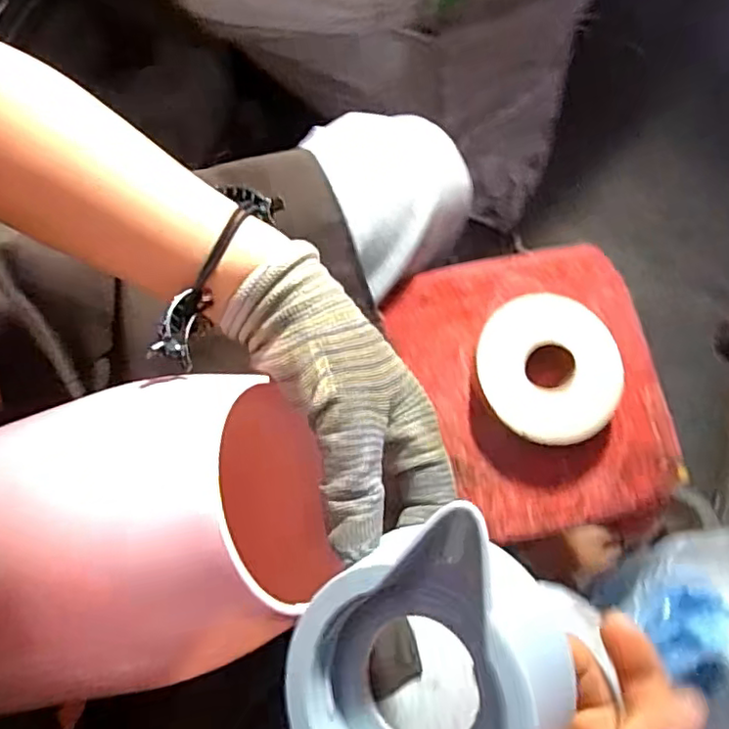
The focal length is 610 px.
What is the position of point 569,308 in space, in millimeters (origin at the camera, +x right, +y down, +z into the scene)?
(147, -43, 440)

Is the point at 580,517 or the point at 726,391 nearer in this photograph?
the point at 580,517

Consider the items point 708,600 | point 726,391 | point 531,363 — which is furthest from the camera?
point 726,391

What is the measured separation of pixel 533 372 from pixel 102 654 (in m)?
0.307

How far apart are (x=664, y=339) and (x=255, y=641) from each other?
0.809 m

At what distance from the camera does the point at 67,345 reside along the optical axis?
1.339 ft

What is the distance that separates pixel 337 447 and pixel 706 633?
14.80 inches

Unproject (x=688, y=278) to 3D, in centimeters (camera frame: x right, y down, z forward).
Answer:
(47.7, -13.4, 90.6)

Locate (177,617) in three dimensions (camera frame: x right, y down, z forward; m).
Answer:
(-0.073, 0.096, 0.247)

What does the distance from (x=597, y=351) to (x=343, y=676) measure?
0.965ft

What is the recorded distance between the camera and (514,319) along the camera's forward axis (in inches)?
17.30

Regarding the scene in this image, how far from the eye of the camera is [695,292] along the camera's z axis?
904 mm

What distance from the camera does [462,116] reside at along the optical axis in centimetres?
78.8

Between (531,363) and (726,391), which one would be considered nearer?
(531,363)

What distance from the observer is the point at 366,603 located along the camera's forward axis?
235mm

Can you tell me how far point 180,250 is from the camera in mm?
275

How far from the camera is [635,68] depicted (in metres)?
0.996

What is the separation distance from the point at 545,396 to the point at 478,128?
0.521 metres

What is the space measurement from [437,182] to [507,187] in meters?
0.533

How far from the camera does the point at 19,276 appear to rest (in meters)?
0.403

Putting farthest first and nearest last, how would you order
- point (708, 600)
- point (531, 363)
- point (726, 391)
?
point (726, 391) → point (708, 600) → point (531, 363)

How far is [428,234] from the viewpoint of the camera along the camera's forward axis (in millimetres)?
449
